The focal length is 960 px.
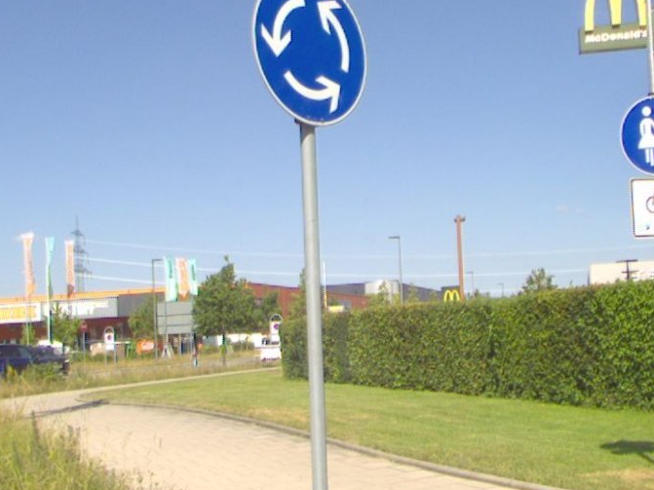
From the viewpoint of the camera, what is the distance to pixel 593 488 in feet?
23.6

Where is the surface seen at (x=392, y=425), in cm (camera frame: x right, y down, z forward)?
(81, 218, 1188)

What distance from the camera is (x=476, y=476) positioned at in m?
7.98

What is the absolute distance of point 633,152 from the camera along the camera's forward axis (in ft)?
24.6

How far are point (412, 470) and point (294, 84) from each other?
5.57 m

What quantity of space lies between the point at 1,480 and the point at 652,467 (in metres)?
5.41

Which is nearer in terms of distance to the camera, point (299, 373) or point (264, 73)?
point (264, 73)

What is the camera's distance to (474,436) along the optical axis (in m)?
10.6

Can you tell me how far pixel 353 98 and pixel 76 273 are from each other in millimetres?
74183

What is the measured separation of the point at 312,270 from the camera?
56.3 m

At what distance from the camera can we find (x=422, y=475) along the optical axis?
832 cm

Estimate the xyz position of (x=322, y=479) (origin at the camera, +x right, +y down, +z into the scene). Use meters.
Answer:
(-0.05, 2.02, 8.40)

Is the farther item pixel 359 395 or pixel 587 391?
pixel 359 395

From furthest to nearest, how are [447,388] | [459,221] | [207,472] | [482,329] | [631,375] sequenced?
[459,221] > [447,388] > [482,329] > [631,375] > [207,472]

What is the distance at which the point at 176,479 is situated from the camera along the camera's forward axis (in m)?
8.93

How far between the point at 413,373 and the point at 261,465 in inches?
345

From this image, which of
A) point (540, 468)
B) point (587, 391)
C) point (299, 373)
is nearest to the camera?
point (540, 468)

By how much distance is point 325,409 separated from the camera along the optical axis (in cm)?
1427

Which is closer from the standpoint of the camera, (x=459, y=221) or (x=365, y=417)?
(x=365, y=417)

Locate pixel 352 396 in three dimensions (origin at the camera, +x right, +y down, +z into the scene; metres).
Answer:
(0.45, 2.61, 16.91)

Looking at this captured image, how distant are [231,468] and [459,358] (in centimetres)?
796

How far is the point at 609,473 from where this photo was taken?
7.86 m

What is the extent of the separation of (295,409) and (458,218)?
2730 centimetres
